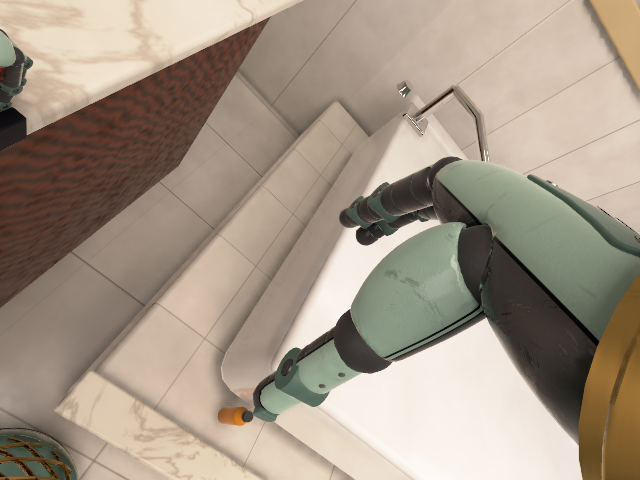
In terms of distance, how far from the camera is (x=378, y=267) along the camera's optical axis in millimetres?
87

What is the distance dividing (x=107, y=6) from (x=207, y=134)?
1294 mm

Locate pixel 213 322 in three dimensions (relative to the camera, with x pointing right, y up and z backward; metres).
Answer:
(-0.324, -0.251, -1.028)

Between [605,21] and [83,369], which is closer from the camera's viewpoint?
[83,369]

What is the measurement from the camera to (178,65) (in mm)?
680

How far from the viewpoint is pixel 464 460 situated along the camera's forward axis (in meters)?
0.870

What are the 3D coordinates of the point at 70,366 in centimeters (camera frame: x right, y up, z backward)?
(-79.9, -40.5, -108.0)

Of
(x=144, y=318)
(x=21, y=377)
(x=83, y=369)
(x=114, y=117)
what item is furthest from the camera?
(x=83, y=369)

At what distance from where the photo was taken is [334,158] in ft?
5.533

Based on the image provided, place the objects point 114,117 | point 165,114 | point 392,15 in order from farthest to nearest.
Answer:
point 392,15 → point 165,114 → point 114,117

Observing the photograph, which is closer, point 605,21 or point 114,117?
point 114,117

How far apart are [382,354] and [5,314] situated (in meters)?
1.371

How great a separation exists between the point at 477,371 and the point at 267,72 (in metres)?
1.839

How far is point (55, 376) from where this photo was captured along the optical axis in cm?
105.0

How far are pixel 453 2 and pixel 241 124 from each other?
1166mm

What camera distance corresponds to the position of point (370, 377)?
77.3cm

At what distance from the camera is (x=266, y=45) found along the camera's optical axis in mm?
1858

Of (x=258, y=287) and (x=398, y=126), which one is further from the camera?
(x=398, y=126)

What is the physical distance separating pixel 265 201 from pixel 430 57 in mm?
1058

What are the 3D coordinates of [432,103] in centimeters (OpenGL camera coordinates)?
(43.9, 53.3, -131.7)

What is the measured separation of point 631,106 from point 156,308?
6.522 feet

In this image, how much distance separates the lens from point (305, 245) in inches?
44.01

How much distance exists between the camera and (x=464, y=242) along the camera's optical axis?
75 mm
